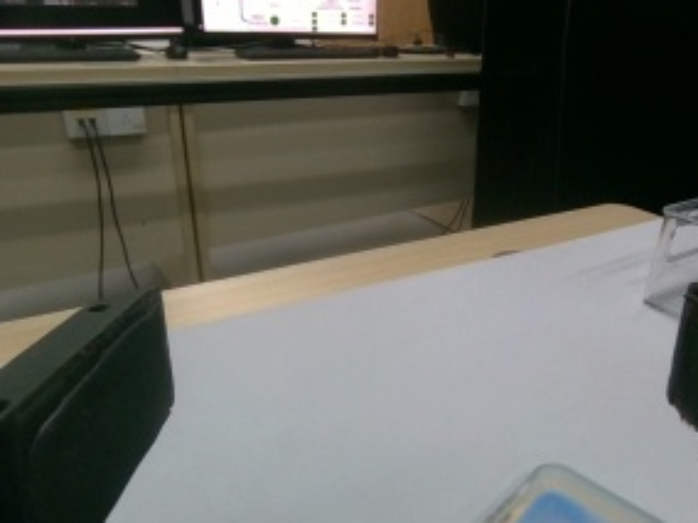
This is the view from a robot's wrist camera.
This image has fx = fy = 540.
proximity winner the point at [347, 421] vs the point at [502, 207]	The point at [347, 421].
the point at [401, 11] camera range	183.8cm.
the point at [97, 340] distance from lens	7.4cm.
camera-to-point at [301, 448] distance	25.5cm.
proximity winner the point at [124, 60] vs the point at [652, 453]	The point at [652, 453].
